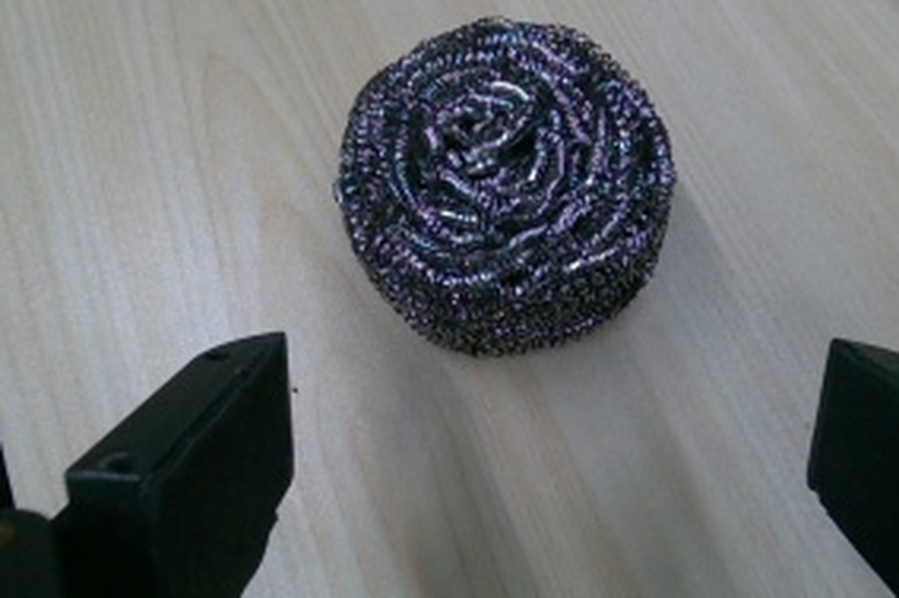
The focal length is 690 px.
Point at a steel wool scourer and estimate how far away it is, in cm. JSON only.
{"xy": [504, 185], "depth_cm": 11.0}
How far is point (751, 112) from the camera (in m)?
0.154
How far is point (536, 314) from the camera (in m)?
0.114
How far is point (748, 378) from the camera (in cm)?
13.8
